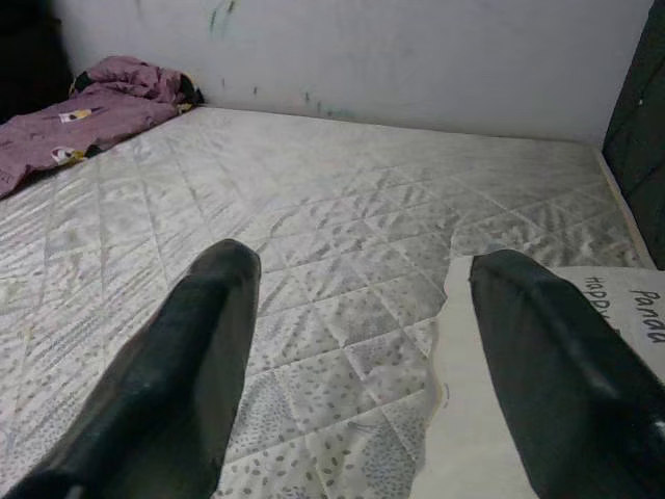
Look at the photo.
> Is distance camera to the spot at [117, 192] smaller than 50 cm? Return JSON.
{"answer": false}
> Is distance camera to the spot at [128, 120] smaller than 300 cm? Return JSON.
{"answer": true}
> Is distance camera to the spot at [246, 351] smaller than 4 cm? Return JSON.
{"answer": false}
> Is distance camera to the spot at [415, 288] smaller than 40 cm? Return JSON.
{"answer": false}
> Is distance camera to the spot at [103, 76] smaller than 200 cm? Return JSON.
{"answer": true}
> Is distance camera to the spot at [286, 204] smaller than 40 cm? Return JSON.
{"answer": false}
